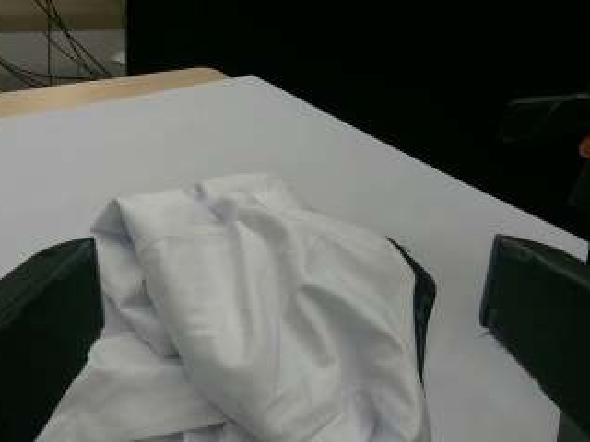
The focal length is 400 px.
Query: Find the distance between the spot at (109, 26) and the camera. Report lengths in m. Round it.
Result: Depth: 1.68 metres.
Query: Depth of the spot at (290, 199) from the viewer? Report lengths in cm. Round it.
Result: Looks like 26 centimetres.
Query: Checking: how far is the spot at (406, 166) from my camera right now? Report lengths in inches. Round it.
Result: 21 inches from the camera.
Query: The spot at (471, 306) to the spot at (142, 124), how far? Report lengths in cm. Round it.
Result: They're about 37 centimetres apart.
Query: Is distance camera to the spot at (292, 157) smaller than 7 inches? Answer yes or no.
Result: No.
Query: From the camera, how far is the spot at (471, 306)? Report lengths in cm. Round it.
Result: Close to 34 centimetres.
